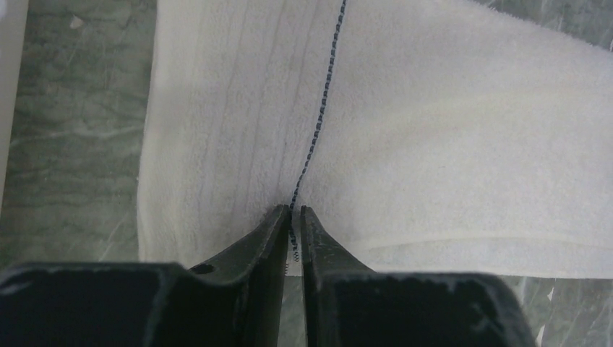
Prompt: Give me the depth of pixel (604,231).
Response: around 9.5in

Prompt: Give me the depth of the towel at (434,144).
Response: around 6.8in

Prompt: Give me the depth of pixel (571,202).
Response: around 8.7in

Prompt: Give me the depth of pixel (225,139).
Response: around 5.4in

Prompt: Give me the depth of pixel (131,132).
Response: around 5.1in

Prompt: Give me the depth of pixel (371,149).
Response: around 6.3in

